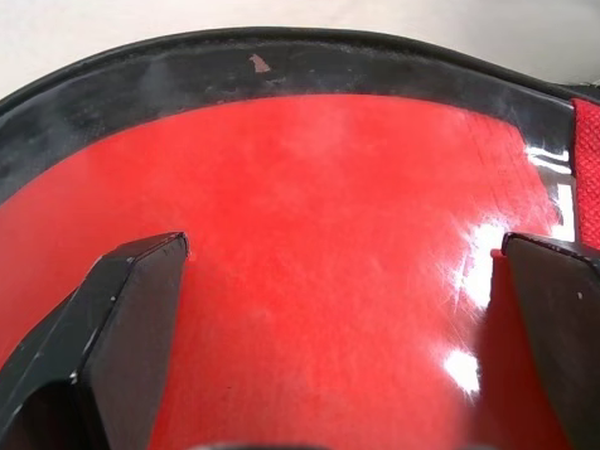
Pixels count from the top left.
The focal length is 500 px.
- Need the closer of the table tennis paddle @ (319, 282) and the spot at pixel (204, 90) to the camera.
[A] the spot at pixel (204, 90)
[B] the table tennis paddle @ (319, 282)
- B
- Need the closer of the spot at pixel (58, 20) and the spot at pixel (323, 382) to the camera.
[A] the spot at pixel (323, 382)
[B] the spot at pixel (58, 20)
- A
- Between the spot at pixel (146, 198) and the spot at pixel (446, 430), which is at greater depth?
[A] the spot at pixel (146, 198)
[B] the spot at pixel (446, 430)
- A
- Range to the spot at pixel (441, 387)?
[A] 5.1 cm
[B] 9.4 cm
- B
